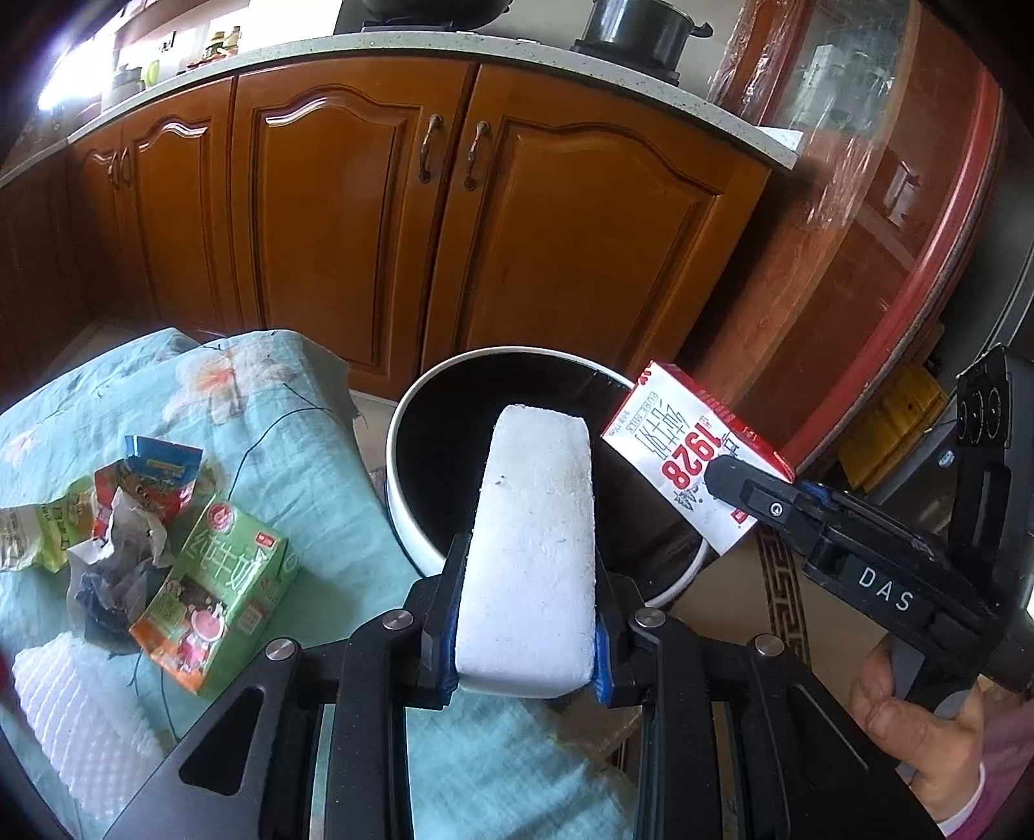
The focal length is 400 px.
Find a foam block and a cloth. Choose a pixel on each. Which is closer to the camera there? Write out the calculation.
Foam block: at (530, 555), depth ≈ 9.6 cm
Cloth: at (310, 452), depth ≈ 21.6 cm
Comparison: 9.6 < 21.6
Answer: foam block
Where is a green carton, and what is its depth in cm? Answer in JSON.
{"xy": [214, 585], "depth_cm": 12.4}
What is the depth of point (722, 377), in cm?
69.9
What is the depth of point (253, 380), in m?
0.236
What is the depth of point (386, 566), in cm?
18.2
